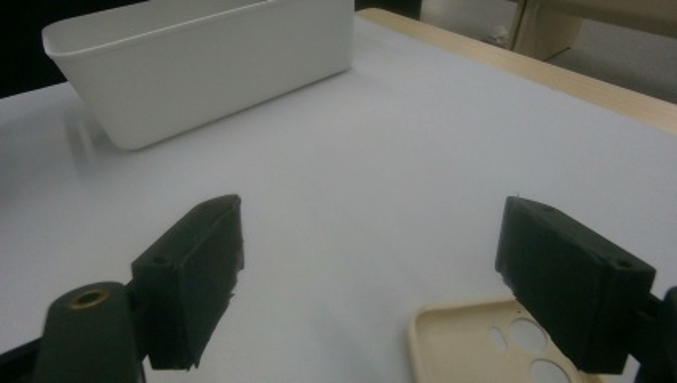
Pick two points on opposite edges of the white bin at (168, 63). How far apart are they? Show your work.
Physical size: about 25.5 cm
Opposite edges: (78, 89), (352, 28)
Apparent size = sqrt((352 - 78)^2 + (89 - 28)^2) = 281 px
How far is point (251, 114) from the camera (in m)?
0.35
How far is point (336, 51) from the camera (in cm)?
37.2
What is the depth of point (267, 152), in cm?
30.2
